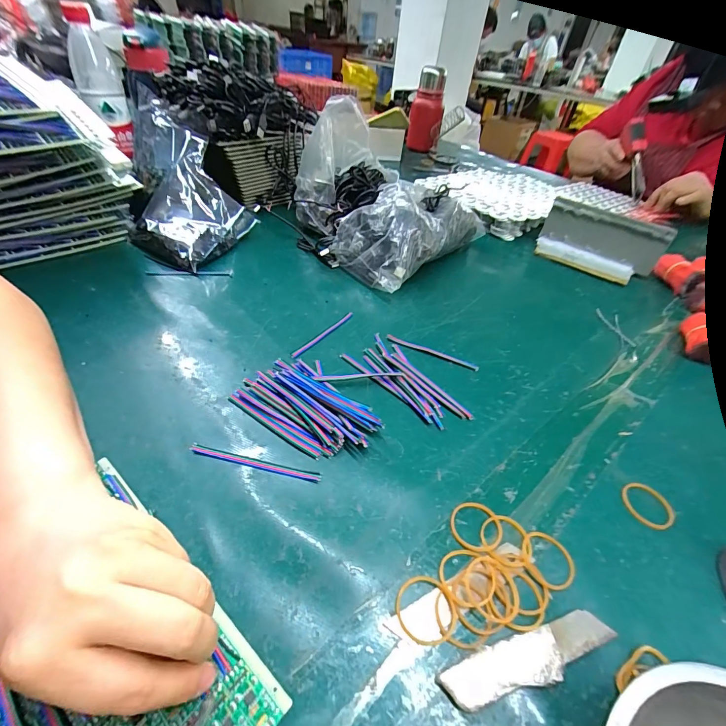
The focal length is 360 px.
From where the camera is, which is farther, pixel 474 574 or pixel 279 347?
pixel 279 347

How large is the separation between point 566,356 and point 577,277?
0.699ft

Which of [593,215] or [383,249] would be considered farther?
[593,215]

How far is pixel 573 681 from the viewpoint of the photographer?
0.184m

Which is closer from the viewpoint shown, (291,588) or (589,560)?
(291,588)

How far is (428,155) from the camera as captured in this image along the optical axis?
37.55 inches

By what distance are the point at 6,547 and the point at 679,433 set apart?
0.468 m

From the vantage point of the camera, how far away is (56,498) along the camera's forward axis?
0.588 feet

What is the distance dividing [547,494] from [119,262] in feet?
1.742

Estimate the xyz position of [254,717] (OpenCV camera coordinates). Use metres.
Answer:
(-0.050, 0.164, 0.165)

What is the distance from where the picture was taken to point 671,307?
0.481 m

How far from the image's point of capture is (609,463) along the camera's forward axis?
0.286m

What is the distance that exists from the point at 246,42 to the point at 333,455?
59.12 inches

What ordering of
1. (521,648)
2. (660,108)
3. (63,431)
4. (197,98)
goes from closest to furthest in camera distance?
(521,648) → (63,431) → (197,98) → (660,108)

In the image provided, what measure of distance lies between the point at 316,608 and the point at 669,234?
62.0cm

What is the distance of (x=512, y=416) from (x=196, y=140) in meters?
0.528

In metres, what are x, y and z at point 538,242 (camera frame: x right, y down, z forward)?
(0.294, -0.201, 0.599)

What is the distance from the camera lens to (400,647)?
7.44 inches

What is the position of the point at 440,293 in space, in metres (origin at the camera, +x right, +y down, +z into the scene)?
(0.101, -0.090, 0.466)

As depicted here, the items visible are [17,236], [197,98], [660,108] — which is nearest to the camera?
[17,236]

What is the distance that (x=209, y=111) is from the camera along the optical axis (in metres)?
0.492

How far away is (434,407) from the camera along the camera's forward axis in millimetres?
315

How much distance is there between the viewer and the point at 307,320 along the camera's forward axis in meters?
0.396
